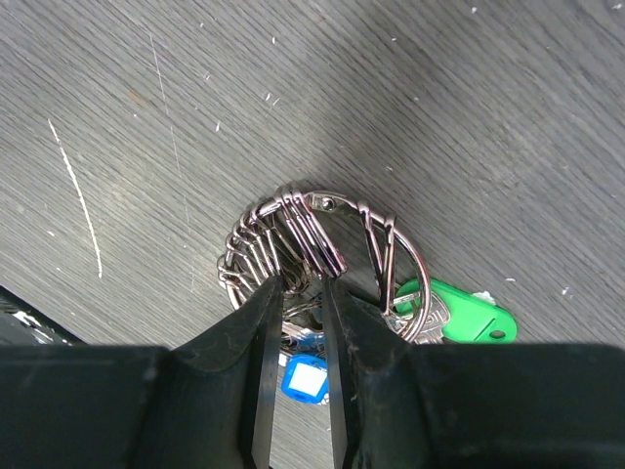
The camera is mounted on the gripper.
Someone behind the camera has a finger on the blue tag at <305, 381>. Should I tell them to slide it right or left to reach the green tag at <479, 321>?
Answer:
right
Suppose the picture is spun 180°: on which side of the green tag at <479, 321> does the blue tag at <305, 381> land, right or left?
Answer:
right
